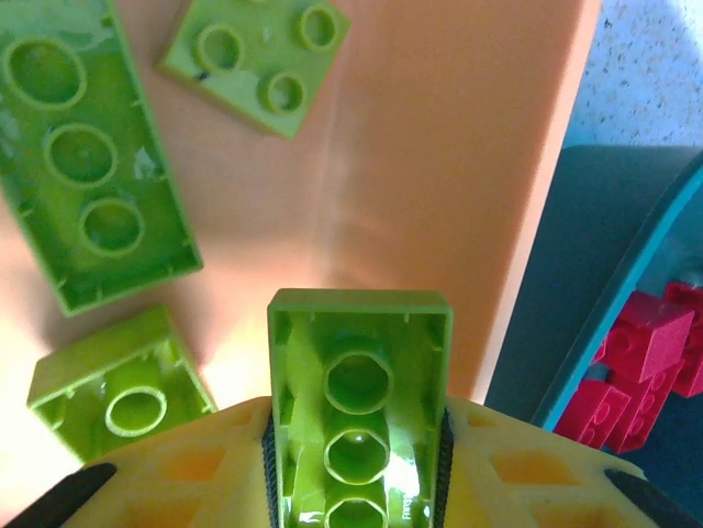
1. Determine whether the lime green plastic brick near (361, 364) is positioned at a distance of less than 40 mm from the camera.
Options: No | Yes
No
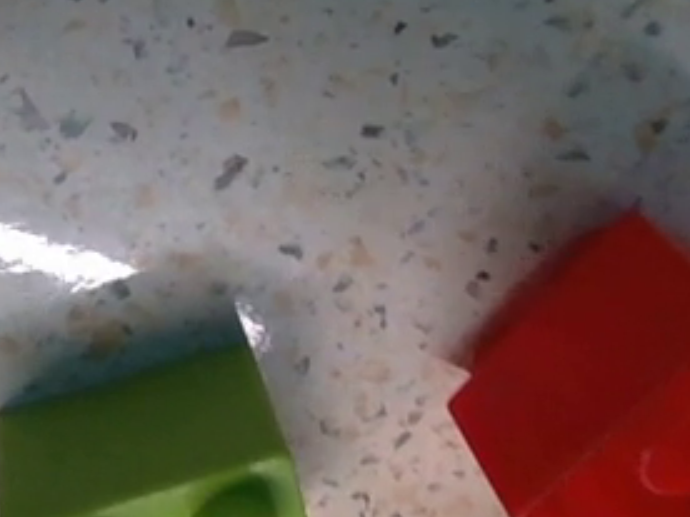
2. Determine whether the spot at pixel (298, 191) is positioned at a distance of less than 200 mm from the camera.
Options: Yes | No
Yes
